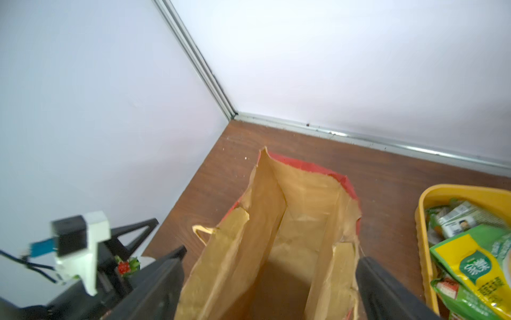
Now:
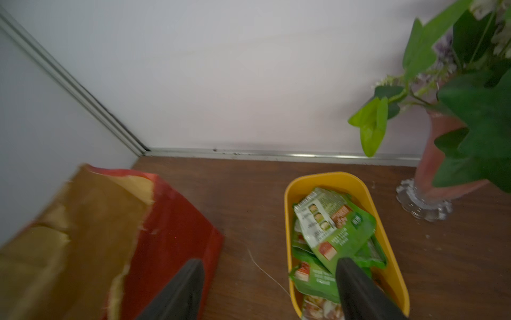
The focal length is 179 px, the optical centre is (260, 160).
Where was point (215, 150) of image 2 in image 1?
[308, 124]
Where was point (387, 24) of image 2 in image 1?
out of view
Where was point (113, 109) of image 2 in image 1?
[217, 71]
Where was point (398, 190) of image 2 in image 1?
out of view
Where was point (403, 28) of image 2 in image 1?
out of view
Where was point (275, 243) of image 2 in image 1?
[390, 245]
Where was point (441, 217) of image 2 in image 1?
out of view
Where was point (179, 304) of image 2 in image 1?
on the gripper
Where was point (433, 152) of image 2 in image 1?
out of view
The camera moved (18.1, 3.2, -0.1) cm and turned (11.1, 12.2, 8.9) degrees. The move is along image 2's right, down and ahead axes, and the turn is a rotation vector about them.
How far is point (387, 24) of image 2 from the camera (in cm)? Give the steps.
In image 1: out of view, so can't triangulate
Depth ~ 26.6 cm
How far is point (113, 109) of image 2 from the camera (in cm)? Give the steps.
In image 1: (217, 71)
Lens distortion: small, but non-square pixels can throw off triangulation
Depth ~ 57.9 cm
